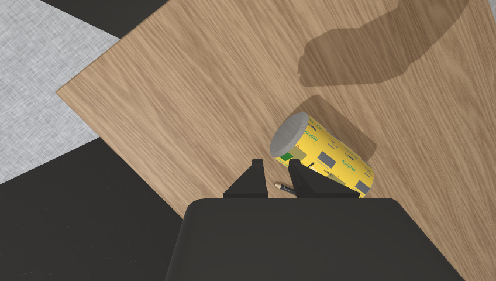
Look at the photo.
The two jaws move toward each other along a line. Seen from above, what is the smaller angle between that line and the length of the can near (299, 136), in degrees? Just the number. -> 37
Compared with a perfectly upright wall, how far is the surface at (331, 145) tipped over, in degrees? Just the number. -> 54
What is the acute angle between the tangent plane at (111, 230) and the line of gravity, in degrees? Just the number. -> 0
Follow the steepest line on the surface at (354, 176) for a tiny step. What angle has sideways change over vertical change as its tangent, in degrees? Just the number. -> 78
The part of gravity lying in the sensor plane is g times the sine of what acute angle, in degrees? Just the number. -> 16
